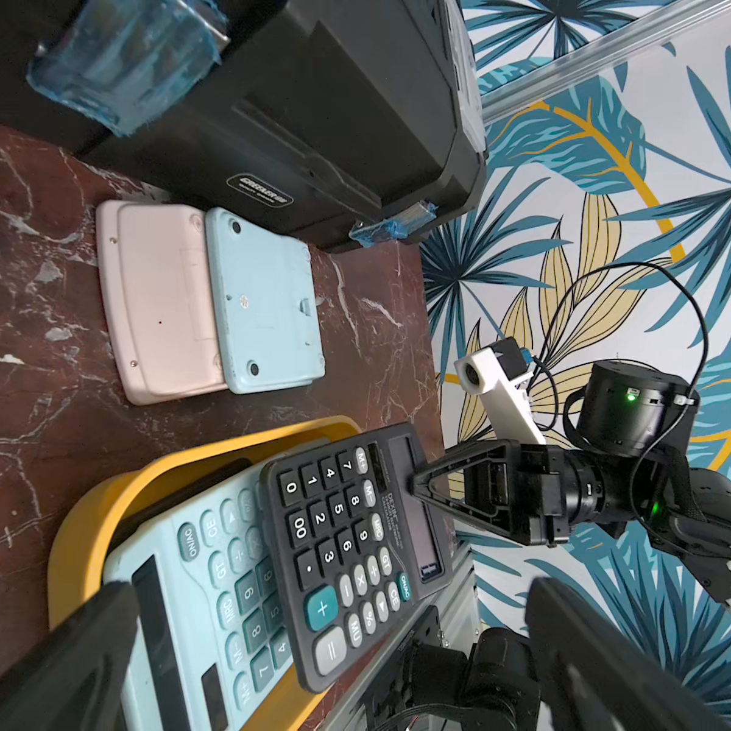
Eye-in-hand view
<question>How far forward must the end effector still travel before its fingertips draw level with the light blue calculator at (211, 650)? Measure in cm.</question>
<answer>6.3 cm</answer>
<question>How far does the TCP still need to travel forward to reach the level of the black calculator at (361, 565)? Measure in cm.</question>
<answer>11.6 cm</answer>
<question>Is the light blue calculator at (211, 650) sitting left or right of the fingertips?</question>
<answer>left</answer>
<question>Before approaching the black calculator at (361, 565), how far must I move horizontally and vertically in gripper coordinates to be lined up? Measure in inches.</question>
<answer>right 0.8 in, down 5.4 in</answer>
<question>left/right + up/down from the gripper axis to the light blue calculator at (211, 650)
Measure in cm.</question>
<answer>left 6.1 cm, down 12.9 cm</answer>
